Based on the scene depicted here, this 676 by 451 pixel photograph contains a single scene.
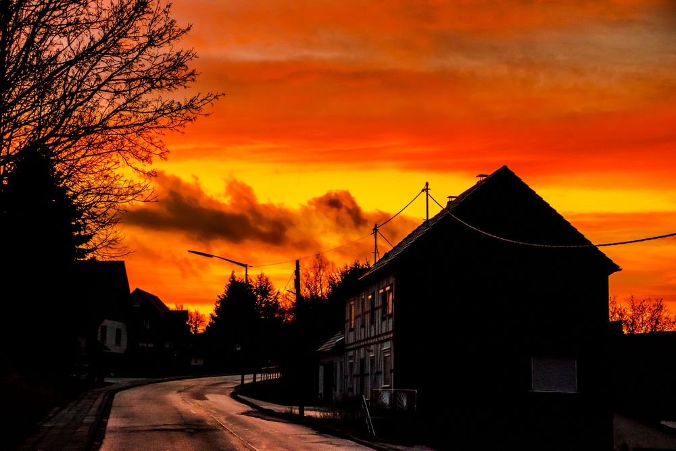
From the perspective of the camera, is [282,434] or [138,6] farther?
[282,434]

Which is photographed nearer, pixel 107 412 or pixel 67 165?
pixel 67 165

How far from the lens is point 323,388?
5525 centimetres

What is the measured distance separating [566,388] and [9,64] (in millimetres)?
28950

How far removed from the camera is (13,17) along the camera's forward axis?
1496 centimetres

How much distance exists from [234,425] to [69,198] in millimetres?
12844

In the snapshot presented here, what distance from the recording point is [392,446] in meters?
22.1

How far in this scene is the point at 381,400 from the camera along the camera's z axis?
104ft

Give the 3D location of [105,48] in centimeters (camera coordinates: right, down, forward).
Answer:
(-439, -335, 1535)

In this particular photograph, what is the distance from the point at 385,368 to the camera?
38.3 meters

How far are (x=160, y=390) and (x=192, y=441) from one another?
1291 inches

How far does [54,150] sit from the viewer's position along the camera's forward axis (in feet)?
51.4

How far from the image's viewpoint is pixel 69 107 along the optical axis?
50.0 feet

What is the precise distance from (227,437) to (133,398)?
2086 cm

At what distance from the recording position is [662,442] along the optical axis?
49.8 feet

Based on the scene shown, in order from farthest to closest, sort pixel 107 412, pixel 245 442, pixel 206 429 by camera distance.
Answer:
pixel 107 412 → pixel 206 429 → pixel 245 442

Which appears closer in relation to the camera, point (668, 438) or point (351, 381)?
point (668, 438)

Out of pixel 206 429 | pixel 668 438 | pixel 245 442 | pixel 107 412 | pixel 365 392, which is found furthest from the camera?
pixel 365 392

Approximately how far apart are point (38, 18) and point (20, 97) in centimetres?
149

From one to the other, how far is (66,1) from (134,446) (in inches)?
447

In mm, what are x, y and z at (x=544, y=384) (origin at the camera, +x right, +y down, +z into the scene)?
(9266, 7143, 36469)

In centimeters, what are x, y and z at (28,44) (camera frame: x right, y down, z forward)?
(-574, -337, 1508)

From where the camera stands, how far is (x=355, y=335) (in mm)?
45500
